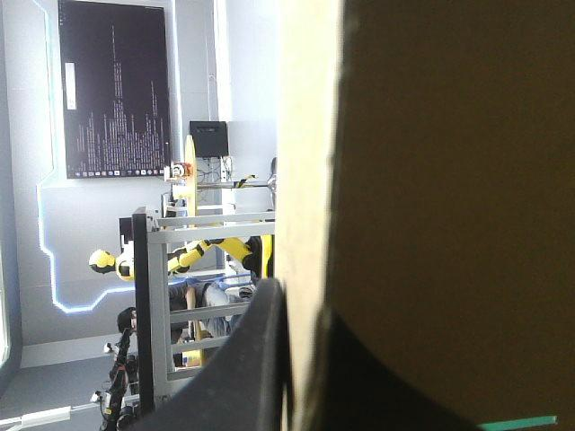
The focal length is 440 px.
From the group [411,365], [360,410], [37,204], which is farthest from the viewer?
[37,204]

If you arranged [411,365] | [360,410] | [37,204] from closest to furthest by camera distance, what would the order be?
[360,410] → [411,365] → [37,204]

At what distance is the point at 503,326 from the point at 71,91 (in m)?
4.361

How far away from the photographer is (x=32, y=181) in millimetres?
3955

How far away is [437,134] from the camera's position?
0.247ft

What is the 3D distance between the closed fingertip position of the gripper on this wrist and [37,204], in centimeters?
443.6

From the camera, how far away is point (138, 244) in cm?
120.7

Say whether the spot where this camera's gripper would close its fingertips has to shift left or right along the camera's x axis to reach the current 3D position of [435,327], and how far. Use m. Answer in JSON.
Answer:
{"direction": "right", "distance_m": 0.027}

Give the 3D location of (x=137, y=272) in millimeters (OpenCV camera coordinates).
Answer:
(-396, 215, 1209)

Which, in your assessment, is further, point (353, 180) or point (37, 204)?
point (37, 204)

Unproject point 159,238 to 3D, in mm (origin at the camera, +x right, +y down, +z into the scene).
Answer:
(-340, 123, 1218)

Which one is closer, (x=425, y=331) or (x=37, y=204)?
(x=425, y=331)

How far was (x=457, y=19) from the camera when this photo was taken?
7.1 centimetres

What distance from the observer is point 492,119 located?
2.95 inches

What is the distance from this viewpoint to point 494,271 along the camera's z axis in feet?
0.267

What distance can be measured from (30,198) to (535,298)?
450.6cm

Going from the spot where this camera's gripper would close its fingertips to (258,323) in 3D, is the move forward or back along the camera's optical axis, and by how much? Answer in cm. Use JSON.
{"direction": "back", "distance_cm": 3.0}

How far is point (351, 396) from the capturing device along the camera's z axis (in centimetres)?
6.6

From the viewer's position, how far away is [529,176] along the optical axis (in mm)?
78

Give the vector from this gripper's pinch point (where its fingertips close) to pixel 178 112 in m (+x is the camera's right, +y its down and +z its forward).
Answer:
(-0.975, -0.778, 3.986)

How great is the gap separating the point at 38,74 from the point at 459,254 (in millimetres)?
4505

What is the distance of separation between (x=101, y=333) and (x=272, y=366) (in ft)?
15.305

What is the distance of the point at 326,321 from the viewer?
0.267ft

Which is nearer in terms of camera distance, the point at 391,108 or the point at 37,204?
the point at 391,108

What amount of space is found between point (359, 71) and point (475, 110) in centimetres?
2.1

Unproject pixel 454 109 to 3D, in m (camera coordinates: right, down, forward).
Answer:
(0.028, -0.014, 0.074)
